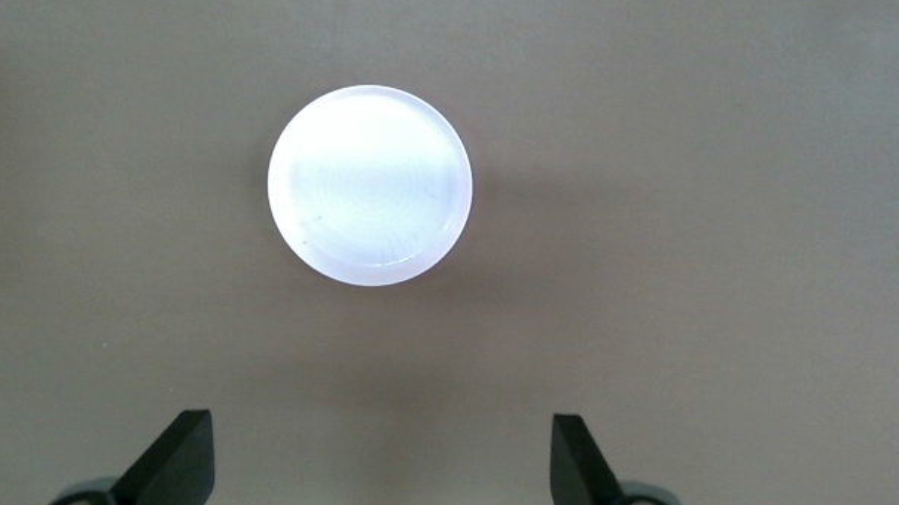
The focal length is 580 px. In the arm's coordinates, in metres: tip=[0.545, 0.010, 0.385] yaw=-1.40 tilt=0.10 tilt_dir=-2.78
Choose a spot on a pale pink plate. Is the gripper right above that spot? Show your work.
Pale pink plate: pixel (371, 182)
Spot straight below the gripper: (402, 195)
Offset right in the picture ~ -0.029 m
Offset up in the picture ~ 0.012 m
Picture right, in the arm's axes = (cos(yaw), sin(yaw)) = (cos(-1.40), sin(-1.40)) = (0.170, -0.985)
Picture up, in the arm's axes = (-sin(yaw), cos(yaw)) = (0.985, 0.170)
Move = offset right * picture right + offset up * picture up = -0.029 * (0.170, -0.985) + 0.012 * (0.985, 0.170) = (0.007, 0.031) m
New position = tip + move = (0.545, 0.010) + (0.007, 0.031) = (0.552, 0.041) m
Distance to move = sqrt(0.007**2 + 0.031**2) = 0.032 m
Lined up (within 0.02 m)? 0.032 >= 0.02, so no
